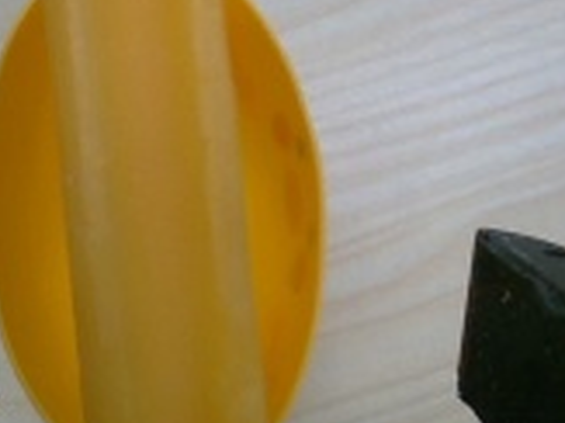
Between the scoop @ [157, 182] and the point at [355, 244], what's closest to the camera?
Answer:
The scoop @ [157, 182].
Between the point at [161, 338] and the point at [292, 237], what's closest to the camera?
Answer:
The point at [161, 338].
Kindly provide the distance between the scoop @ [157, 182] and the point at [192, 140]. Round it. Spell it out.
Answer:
One centimetre.
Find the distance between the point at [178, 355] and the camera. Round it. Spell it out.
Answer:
Thirteen centimetres.
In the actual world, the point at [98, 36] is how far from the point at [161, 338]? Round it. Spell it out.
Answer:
Five centimetres.
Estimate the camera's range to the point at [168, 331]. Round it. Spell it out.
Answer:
Thirteen centimetres.
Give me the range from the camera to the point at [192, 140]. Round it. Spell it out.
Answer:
Thirteen centimetres.
